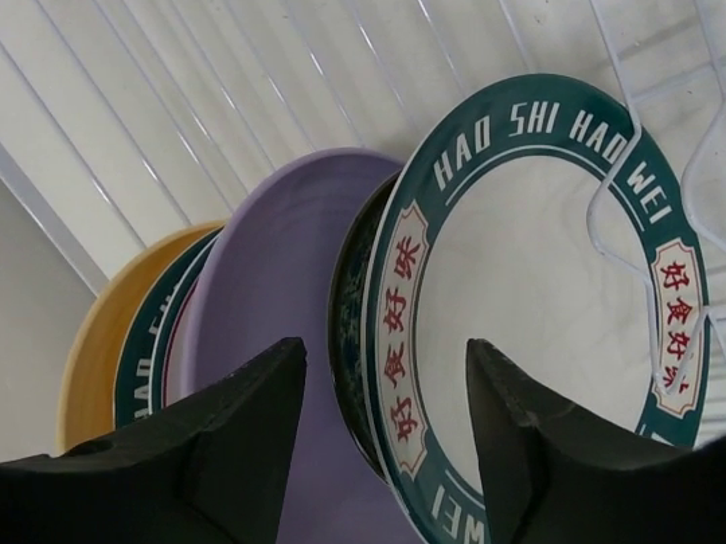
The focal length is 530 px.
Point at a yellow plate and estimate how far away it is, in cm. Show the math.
Position in the image: (85, 411)
Edges: (60, 447), (174, 233)
Size in the image = sqrt((174 - 60)^2 + (447 - 233)^2) = 242 px
Physical size: about 9.9 cm
Distance from the camera = focal length * physical size / size in the image = 530 * 9.9 / 242 = 21.7 cm
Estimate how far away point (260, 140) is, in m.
0.32
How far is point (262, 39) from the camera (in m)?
0.28
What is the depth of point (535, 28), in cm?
22.5
